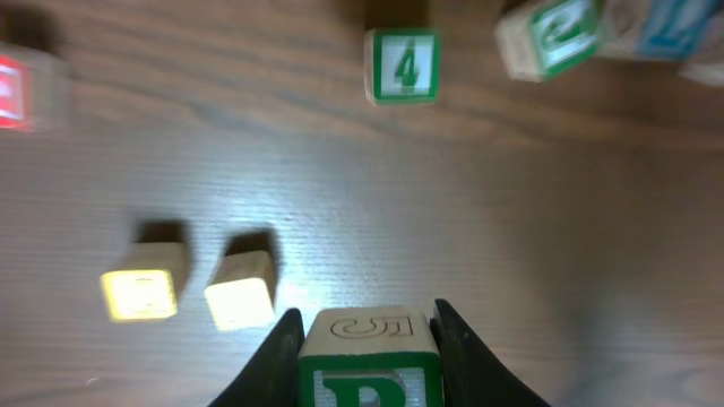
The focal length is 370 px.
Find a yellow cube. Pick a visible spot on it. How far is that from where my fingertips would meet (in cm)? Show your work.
Where the fingertips would meet: pixel (357, 336), depth ≈ 9.5 cm
Yellow cube: pixel (240, 289), depth ≈ 19.7 cm
Ahead = object depth − fingertip depth = 19.7 − 9.5 = 10.2 cm
Right of the fingertips ≈ -6.3 cm
Down from the fingertips ≈ 1.3 cm
Distance = √(ahead² + right² + down²) = √(10.2² + (-6.3)² + 1.3²) = 12.1 cm
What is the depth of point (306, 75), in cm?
18.9
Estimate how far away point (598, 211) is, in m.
0.239
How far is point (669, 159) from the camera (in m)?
0.231
